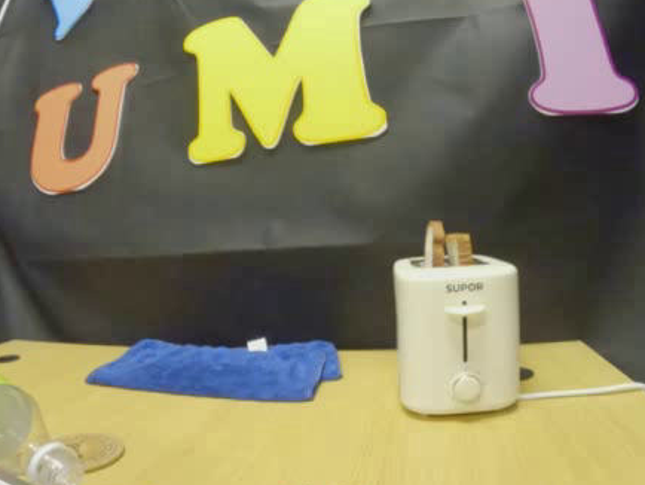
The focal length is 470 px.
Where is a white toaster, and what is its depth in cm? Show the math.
Location: (454, 302)
Edge pixels: (397, 337), (518, 332)
Span in pixels = √((518 - 397)² + (337 - 332)²) = 121 px
Actual span ≈ 11.6 cm
Distance = focal length × actual span / span in pixels = 470 × 11.6 / 121 = 45.1 cm
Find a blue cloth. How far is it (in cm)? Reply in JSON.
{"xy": [283, 372], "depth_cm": 59.7}
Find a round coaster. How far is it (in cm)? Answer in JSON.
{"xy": [97, 447], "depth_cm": 38.4}
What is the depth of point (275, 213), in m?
0.71
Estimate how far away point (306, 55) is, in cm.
66.4
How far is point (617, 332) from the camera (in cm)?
58.4
